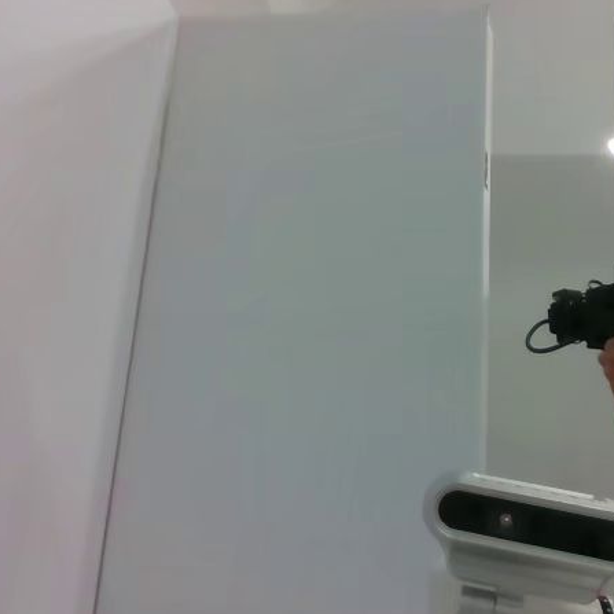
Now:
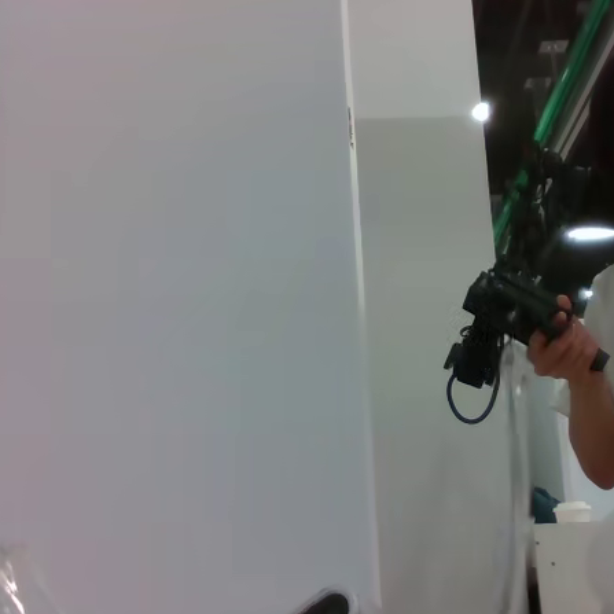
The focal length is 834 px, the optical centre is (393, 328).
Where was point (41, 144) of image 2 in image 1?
[210, 175]
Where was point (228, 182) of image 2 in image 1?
[368, 214]
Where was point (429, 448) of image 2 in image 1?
[544, 480]
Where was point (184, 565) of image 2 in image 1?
[304, 561]
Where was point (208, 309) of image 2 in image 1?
[341, 330]
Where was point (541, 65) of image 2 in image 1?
out of view
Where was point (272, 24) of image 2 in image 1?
[419, 72]
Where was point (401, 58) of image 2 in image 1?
[543, 96]
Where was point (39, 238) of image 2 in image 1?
[201, 257]
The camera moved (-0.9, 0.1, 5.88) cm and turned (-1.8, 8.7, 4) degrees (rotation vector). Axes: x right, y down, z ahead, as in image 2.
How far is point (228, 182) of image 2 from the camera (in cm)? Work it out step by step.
Same point in image 1: (368, 214)
Lens distortion: small
With the camera's turn undone = (368, 214) rotated by (1.8, -8.7, -4) degrees = (230, 192)
Parallax in y = 192 − 182 = 10 px
Pixels from centre = 192 − 328 = -136 px
Depth = (focal length × move down − pixels from centre × move ahead) ÷ parallax = (834 × 0.1 − (-136) × 5.88) ÷ 10 = (83.4 − (-799.68)) ÷ 10 = 883.08 ÷ 10 = 88.3 cm
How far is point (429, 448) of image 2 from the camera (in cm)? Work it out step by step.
Same point in image 1: (544, 480)
Lens distortion: small
With the camera's turn undone = (544, 480) rotated by (1.8, -8.7, -4) degrees = (424, 444)
Parallax in x = 424 − 429 = -5 px, too small to triangulate
Estimated depth ≈ 194.8 cm
